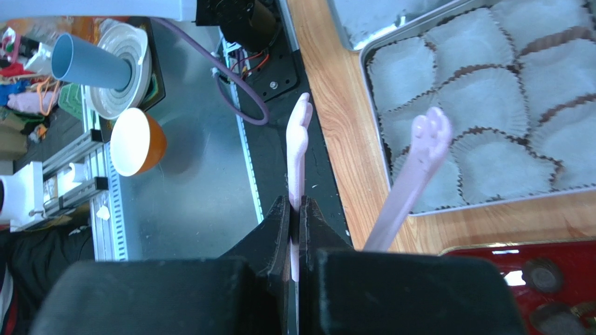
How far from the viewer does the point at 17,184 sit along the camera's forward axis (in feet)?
2.456

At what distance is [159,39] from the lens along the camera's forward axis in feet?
1.900

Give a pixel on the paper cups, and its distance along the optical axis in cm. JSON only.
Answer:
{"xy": [483, 97], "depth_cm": 27.7}

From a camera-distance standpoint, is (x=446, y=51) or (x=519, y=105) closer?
(x=519, y=105)

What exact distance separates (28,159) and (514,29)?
13.827 feet

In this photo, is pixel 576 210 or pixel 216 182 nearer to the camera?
pixel 576 210

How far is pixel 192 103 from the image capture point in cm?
52.1

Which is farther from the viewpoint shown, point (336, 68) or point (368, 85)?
point (336, 68)

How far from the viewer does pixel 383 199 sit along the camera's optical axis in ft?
1.130

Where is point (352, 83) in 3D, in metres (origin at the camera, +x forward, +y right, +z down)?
(0.374, 0.073, -0.103)

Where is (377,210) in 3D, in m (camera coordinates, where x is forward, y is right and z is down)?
(0.347, 0.096, 0.051)

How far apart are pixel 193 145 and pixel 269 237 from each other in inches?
17.96

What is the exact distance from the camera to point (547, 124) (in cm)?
25.1

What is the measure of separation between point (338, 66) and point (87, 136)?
23.02 inches

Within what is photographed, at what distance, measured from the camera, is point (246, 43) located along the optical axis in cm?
40.4

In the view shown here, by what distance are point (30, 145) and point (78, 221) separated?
3.313 metres

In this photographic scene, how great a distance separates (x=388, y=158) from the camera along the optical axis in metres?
0.308

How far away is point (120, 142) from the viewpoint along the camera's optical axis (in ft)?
1.746
